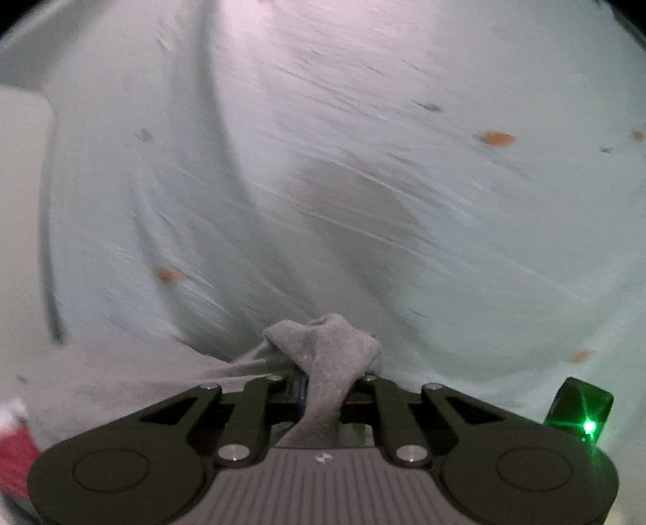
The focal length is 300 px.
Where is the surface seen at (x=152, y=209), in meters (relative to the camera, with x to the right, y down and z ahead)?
(-0.283, -0.145, 0.442)

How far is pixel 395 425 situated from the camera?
7.2cm

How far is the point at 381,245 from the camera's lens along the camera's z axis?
1.410 ft

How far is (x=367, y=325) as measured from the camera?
457 millimetres

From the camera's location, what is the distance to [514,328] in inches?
17.65

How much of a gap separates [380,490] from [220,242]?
0.44 meters

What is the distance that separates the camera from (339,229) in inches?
16.76

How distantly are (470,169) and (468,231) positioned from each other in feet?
0.32

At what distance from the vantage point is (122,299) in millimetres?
481

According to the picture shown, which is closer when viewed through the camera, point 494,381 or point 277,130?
point 277,130

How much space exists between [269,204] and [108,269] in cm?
32.7

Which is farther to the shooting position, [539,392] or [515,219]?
[539,392]

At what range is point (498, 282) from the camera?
0.43 metres

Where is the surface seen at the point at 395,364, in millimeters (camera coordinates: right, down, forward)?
(120, 110, 472)

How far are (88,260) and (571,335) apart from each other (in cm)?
93.8

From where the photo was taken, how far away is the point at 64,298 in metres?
0.43

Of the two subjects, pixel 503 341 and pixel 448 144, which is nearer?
pixel 448 144

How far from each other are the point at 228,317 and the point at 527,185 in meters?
0.54

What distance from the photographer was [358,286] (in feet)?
1.46

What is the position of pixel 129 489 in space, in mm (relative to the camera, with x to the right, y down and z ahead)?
(-38, 38, 42)

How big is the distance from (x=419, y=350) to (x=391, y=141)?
1.072 ft
